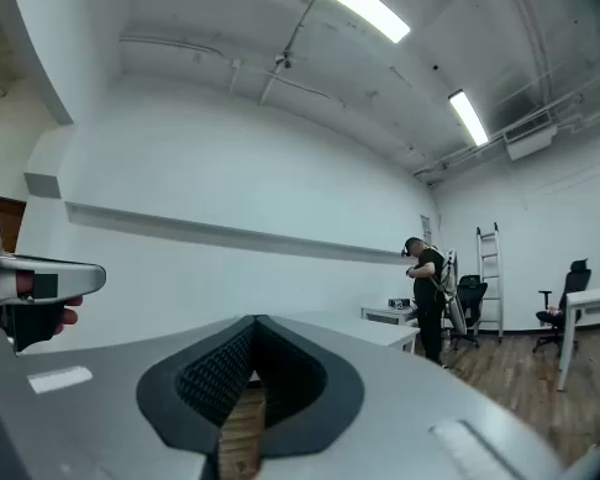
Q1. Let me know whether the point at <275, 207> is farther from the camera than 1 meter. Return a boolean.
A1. True

